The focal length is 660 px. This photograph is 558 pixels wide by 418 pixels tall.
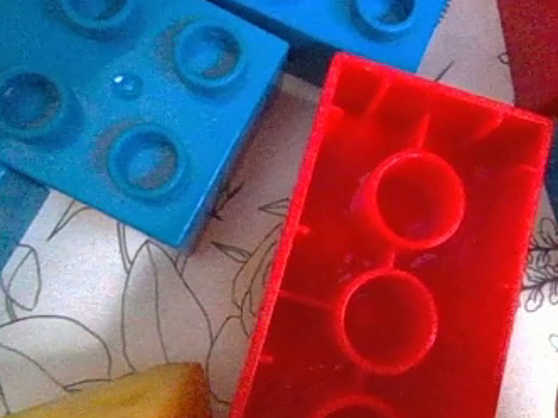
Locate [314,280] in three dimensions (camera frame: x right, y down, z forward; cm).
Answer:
(0.4, 0.8, 7.8)

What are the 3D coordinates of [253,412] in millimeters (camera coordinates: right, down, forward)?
(-3, 23, 77)

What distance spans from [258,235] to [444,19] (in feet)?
0.163

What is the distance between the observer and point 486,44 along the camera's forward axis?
0.111m

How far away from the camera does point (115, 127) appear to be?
0.087 meters

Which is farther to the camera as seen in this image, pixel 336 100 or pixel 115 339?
pixel 115 339

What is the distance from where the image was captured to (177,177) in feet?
0.276

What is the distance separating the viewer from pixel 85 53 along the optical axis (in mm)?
88

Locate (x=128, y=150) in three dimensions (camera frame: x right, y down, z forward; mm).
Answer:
(-19, -8, 86)

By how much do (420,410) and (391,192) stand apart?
26 millimetres

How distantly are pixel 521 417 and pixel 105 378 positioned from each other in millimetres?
64

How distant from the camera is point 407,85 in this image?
0.073 meters

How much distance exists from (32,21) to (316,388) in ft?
0.192

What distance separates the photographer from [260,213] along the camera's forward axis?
106mm

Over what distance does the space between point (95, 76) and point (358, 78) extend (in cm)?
3.5

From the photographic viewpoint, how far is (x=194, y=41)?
0.289 feet

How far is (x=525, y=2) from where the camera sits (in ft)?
0.330

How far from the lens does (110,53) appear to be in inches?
3.46

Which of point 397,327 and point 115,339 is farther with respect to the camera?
point 115,339

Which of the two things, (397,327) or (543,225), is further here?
(543,225)

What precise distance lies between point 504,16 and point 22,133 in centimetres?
7.9
